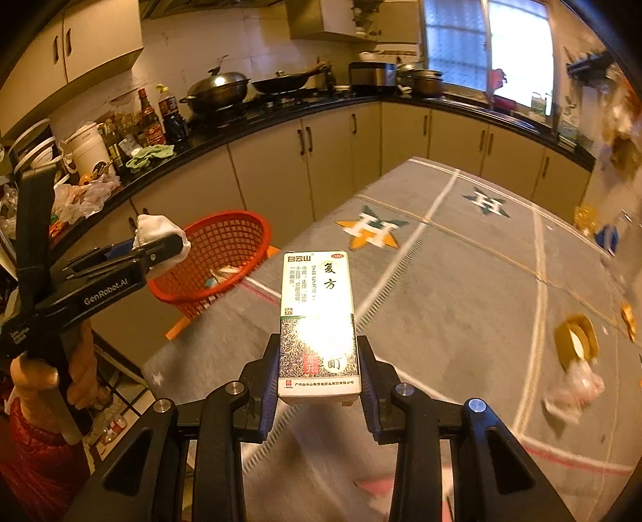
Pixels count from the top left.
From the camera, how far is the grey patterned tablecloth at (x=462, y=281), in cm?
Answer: Roughly 26.4 cm from the viewpoint.
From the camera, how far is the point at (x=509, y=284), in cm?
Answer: Roughly 25.1 cm from the viewpoint.
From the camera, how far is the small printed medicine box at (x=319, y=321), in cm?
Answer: Roughly 10.8 cm from the viewpoint.
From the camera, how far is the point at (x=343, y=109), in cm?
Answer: Roughly 109.0 cm from the viewpoint.
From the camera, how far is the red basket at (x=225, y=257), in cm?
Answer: Roughly 46.3 cm from the viewpoint.
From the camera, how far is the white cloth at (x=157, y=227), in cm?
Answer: Roughly 18.1 cm from the viewpoint.
